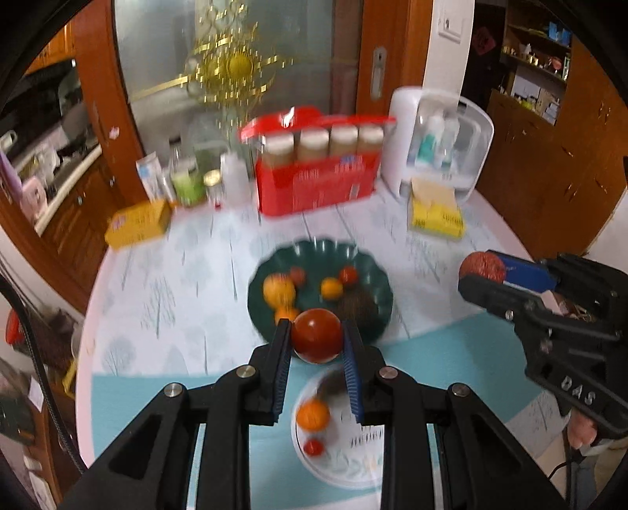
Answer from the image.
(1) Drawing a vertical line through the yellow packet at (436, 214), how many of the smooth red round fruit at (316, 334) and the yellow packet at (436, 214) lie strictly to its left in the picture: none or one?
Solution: one
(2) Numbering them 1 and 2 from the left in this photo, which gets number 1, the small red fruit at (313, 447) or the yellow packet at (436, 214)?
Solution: the small red fruit
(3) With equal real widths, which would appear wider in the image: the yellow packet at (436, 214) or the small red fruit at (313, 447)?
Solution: the small red fruit
